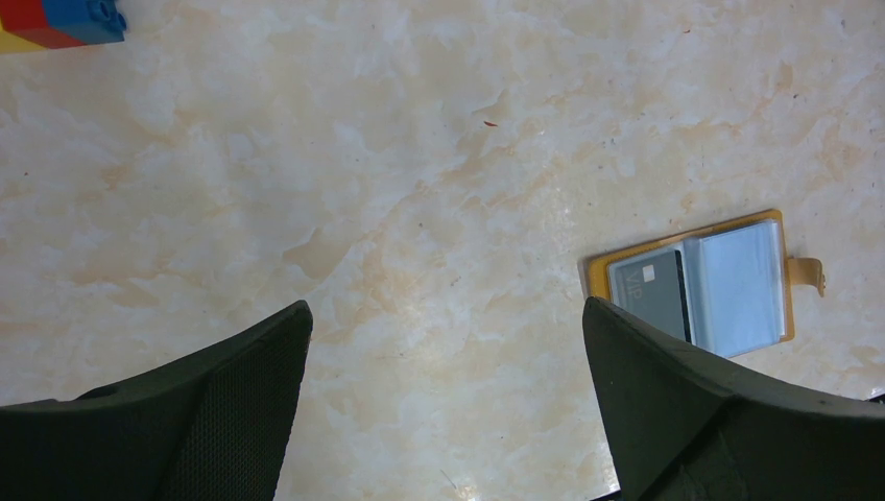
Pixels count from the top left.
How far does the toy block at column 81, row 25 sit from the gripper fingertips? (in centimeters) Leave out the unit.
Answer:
24.1
